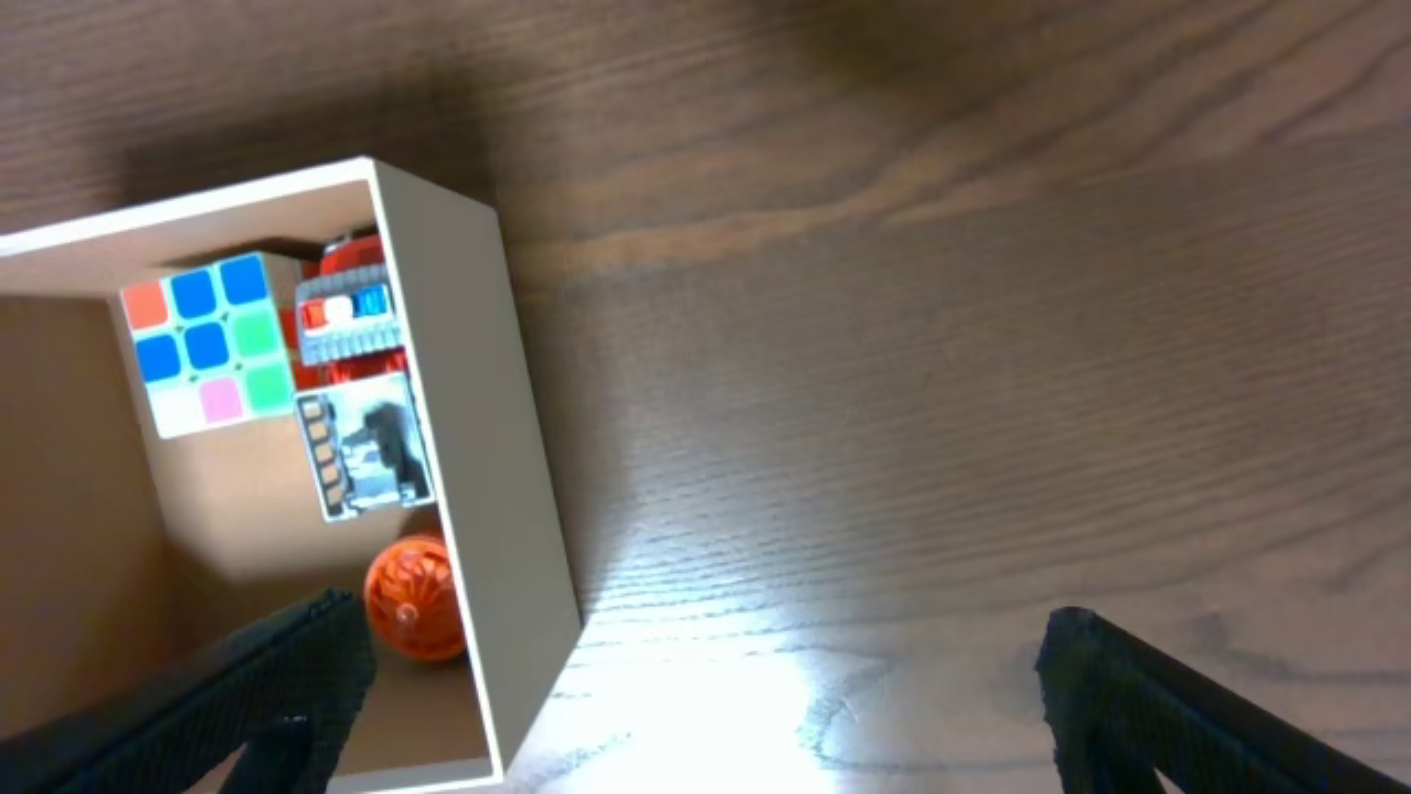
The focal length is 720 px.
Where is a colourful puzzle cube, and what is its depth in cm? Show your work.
Location: (203, 316)
Edge pixels: (206, 269), (238, 422)
Size in pixels = sqrt((238 - 206)**2 + (422 - 269)**2) = 156 px
True size ~ 5.5 cm
Depth = focal length * true size / size in pixels = 720 * 5.5 / 156 = 25.4 cm
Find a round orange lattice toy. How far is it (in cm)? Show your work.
Location: (408, 587)
Edge pixels: (400, 540), (422, 660)
Size in pixels = sqrt((422 - 400)**2 + (660 - 540)**2) = 122 px
True size ~ 4.8 cm
Depth = focal length * true size / size in pixels = 720 * 4.8 / 122 = 28.3 cm
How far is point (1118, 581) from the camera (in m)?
0.291
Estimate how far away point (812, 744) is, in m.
0.309
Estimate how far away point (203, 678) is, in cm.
7.1
